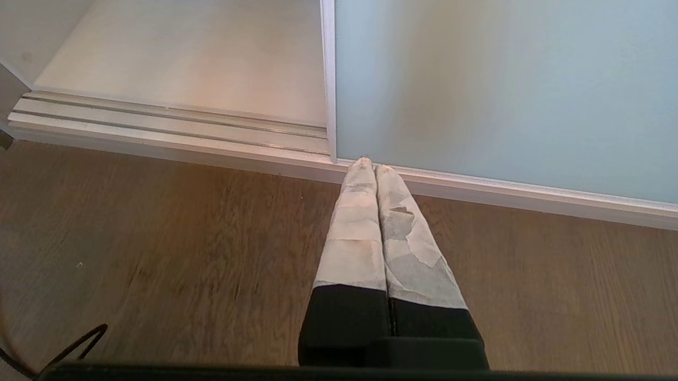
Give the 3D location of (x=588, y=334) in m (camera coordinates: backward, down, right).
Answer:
(-0.669, 0.284, 0.490)

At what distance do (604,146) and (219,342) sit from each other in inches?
30.36

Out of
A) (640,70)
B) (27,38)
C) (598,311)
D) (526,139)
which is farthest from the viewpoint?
(27,38)

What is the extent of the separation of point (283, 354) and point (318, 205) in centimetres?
31.1

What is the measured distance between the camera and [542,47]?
42.2 centimetres

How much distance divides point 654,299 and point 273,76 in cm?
97.1

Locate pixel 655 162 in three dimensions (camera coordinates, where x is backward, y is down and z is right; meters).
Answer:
(-0.591, -0.051, 0.551)

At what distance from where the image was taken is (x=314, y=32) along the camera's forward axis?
0.889 meters

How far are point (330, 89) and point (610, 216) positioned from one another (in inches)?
27.15

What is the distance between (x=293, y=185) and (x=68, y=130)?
0.533m

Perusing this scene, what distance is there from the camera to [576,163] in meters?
0.621

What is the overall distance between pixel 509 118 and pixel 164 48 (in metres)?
0.832

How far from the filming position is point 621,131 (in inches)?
20.99

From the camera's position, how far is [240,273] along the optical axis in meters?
0.704

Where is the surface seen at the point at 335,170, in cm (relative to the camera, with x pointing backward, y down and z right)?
(-75.5, -4.6, -1.3)

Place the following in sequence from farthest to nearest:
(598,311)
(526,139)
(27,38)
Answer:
(27,38) → (598,311) → (526,139)

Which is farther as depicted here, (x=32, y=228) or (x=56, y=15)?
(x=56, y=15)

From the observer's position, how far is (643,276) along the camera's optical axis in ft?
2.363

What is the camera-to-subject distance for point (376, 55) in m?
0.470

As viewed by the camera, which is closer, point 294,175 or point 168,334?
point 168,334

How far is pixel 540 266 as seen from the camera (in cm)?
72.2

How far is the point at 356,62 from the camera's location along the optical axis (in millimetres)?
485

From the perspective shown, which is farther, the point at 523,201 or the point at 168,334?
the point at 523,201
